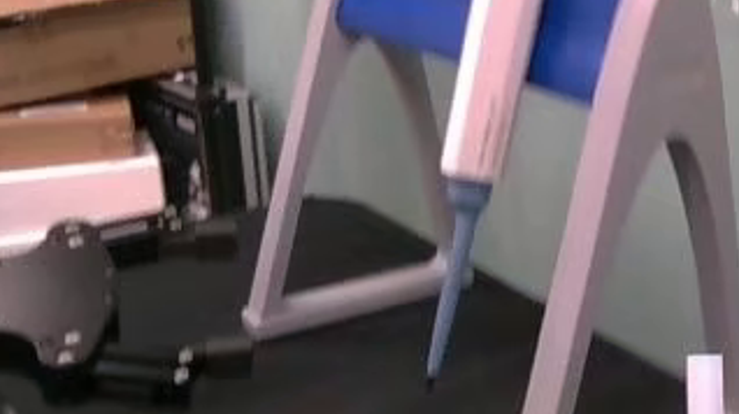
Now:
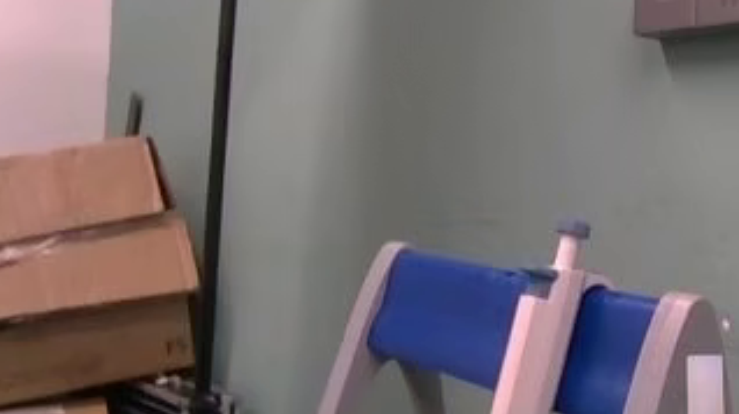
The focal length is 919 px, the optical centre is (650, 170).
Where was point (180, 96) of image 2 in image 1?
out of view
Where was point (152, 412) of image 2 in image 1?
[174, 108]
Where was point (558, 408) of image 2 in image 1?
[531, 78]
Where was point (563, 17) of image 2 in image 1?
out of view
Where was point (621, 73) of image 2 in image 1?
out of view
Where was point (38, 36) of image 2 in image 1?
out of view
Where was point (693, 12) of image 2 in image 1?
out of view
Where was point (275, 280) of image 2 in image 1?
out of view
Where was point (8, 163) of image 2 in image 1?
out of view
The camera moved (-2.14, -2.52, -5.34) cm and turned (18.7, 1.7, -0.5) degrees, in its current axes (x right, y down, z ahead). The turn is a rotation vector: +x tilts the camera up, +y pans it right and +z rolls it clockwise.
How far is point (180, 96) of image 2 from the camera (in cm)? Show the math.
Match in image 1: out of view, so can't triangulate
Depth ≈ 206.5 cm
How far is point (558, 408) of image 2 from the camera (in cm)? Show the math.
Match in image 1: (531, 78)
Lens distortion: small
With the camera's turn undone = (531, 78) rotated by (-18.7, -1.7, 0.5) degrees = (500, 381)
Disparity in x = 500 - 558 = -58 px
Pixels from centre = 500 - 650 = -150 px
Depth = (focal length * move right - pixels from centre * move ahead) / disparity = (919 * (-2.14) - (-150) * (-5.34)) / (-58) = (-1966.66 - 801) / (-58) = -2767.66 / (-58) = 47.7 cm
